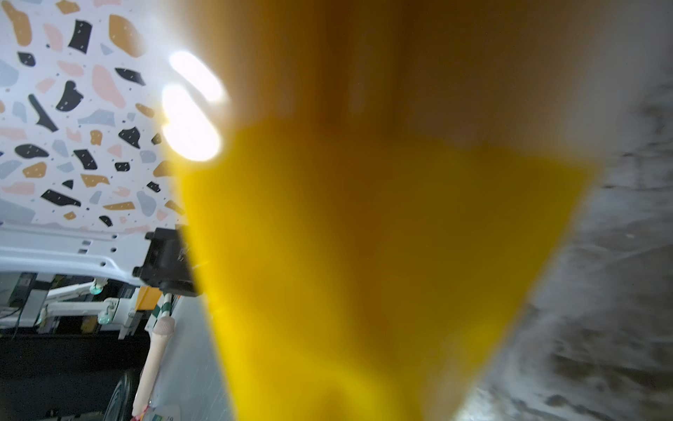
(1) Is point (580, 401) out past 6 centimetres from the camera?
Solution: yes
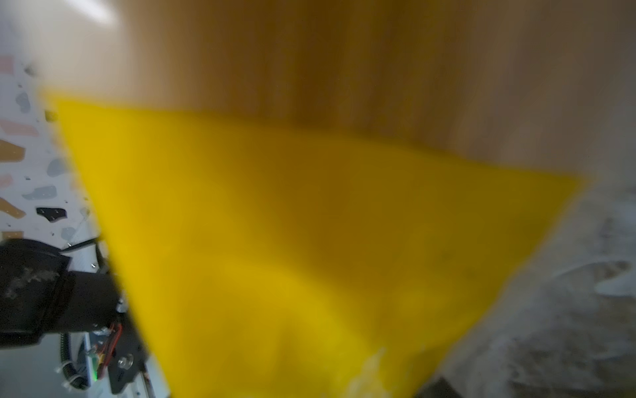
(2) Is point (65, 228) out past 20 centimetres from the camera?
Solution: yes
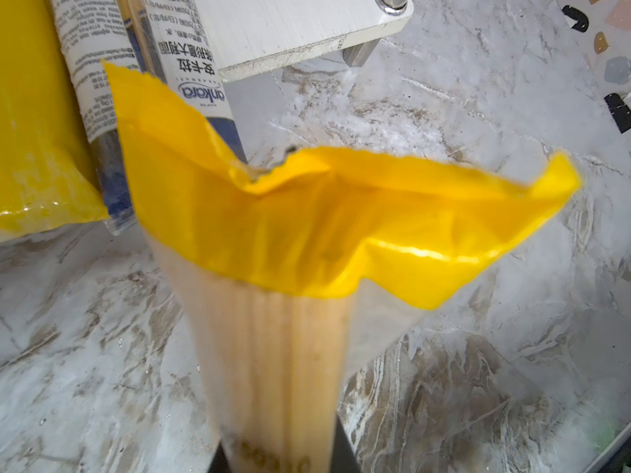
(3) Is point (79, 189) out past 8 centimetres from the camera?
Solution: yes
